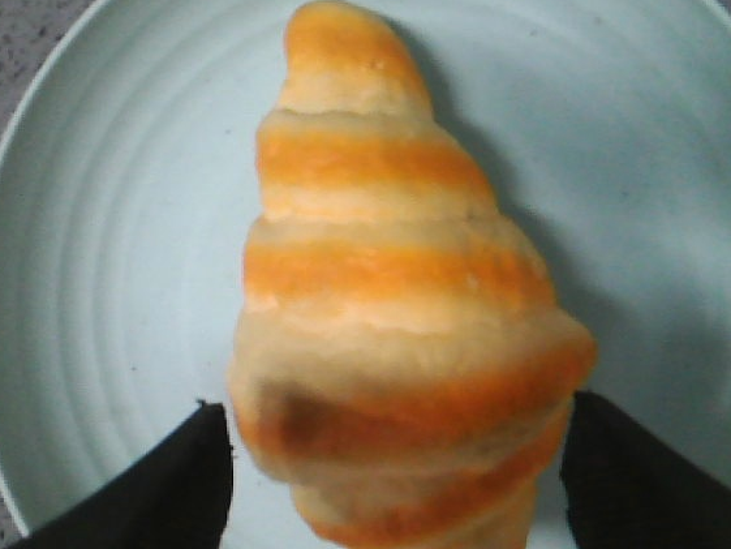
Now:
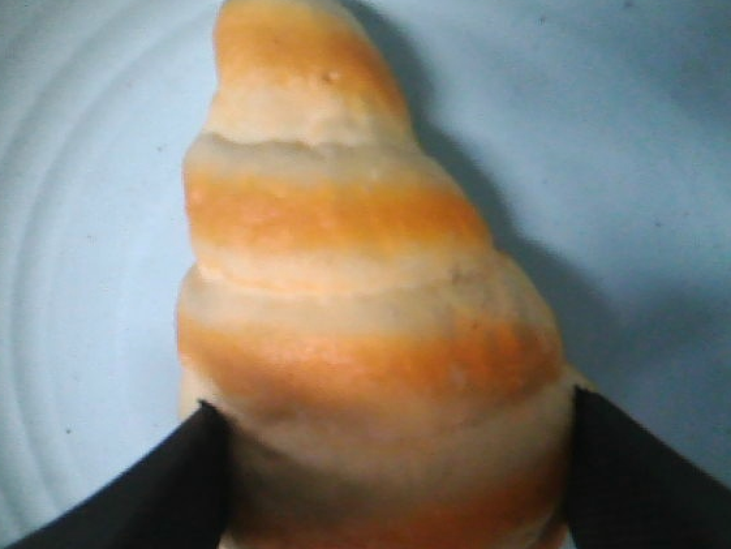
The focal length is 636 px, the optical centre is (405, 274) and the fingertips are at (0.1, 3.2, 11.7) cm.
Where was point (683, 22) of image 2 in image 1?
[640, 33]
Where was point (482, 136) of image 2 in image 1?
[487, 123]
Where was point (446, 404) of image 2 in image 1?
[463, 303]
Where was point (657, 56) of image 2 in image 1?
[621, 60]
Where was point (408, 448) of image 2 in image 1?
[433, 335]
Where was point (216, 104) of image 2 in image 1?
[287, 87]
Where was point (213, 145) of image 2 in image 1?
[284, 115]
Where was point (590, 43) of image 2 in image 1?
[569, 51]
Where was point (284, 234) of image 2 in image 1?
[343, 173]
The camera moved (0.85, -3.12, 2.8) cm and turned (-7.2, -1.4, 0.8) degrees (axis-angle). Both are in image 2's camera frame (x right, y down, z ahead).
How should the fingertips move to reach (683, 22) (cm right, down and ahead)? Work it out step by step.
Match in image 1: (640, 33)
Lens distortion: small
Without the rotation = (640, 33) rotated by (7.2, 1.4, -0.8) degrees = (668, -70)
Parallax in y = -70 - 22 = -92 px
Pixels from centre = -70 - 274 = -344 px
Depth = (focal length × move down - pixels from centre × move ahead) / parallax = (636 × (-3.12) - (-344) × 2.8) / (-92) = (-1984.32 - (-963.2)) / (-92) = -1021.12 / (-92) = 11.1 cm
Right of the camera = (x - centre x) × depth / focal length = (683 - 405) × 11.1 / 636 = 4.9 cm
Down from the camera = (y - centre y) × depth / focal length = (22 - 274) × 11.1 / 636 = -4.4 cm
Offset = (right, down, depth) - fingertips = (4.9, -4.4, 11.1) - (0.1, 3.2, 11.7) = (4.8, -7.6, -0.6) cm
Between the fingers? no
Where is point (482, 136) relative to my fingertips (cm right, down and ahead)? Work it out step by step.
Match in image 1: (487, 123)
Lens distortion: small
Without the rotation = (487, 123) rotated by (7.2, 1.4, -0.8) degrees = (504, 33)
Parallax in y = 33 - 136 = -103 px
Pixels from centre = 33 - 274 = -241 px
Depth = (focal length × move down - pixels from centre × move ahead) / parallax = (636 × (-3.12) - (-241) × 2.8) / (-103) = (-1984.32 - (-674.8)) / (-103) = -1309.52 / (-103) = 12.7 cm
Right of the camera = (x - centre x) × depth / focal length = (482 - 405) × 12.7 / 636 = 1.5 cm
Down from the camera = (y - centre y) × depth / focal length = (136 - 274) × 12.7 / 636 = -2.8 cm
Offset = (right, down, depth) - fingertips = (1.5, -2.8, 12.7) - (0.1, 3.2, 11.7) = (1.4, -6.0, 1.0) cm
Between the fingers? no
